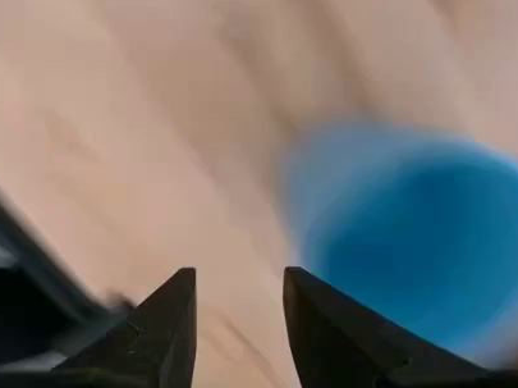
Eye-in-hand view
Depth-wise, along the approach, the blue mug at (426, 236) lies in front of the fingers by 0.126 m.
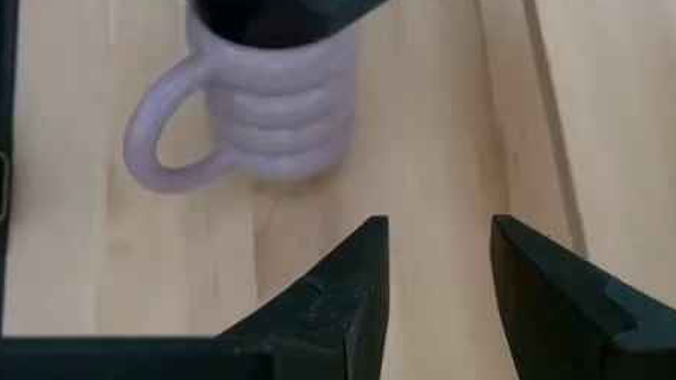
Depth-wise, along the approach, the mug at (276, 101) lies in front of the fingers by 0.134 m.
